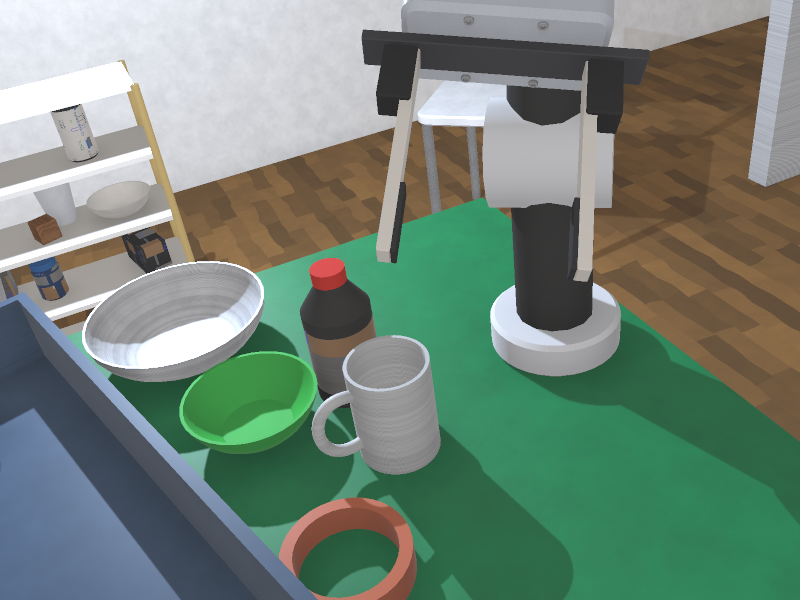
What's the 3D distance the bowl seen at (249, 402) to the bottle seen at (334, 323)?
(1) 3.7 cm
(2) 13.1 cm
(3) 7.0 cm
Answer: 2
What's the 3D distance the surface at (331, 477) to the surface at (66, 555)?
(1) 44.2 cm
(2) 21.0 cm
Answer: 2
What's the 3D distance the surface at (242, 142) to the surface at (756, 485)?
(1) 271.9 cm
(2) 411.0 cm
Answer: 1
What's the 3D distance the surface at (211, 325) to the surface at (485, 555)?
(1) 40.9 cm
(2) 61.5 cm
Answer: 1
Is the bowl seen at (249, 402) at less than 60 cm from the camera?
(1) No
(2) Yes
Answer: 1
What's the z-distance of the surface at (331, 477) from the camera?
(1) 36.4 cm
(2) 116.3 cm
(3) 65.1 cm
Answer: 3
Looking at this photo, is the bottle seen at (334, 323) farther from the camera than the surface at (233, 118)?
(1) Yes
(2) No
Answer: 2
